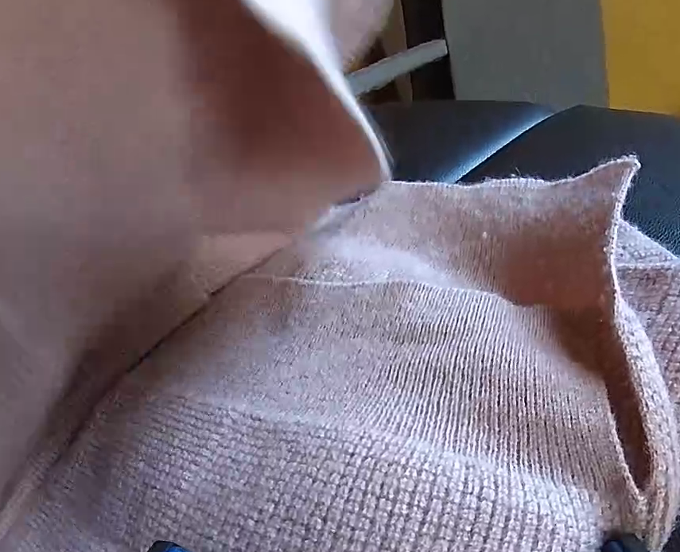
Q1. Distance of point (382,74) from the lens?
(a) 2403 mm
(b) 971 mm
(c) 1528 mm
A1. b

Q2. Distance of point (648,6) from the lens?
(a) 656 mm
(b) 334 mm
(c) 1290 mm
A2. a

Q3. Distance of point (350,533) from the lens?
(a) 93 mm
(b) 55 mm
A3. a

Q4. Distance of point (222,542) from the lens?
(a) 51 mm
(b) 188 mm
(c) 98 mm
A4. c

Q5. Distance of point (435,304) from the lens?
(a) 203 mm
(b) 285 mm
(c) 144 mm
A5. c

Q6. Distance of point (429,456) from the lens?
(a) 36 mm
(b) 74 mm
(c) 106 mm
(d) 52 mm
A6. c

